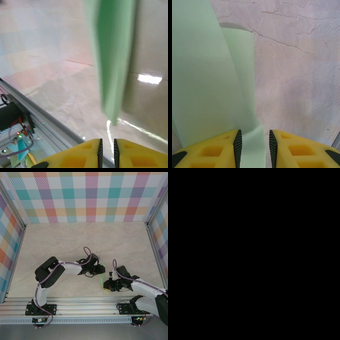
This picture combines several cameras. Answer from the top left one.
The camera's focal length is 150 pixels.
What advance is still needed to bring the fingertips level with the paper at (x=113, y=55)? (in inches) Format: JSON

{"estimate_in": 0.8}

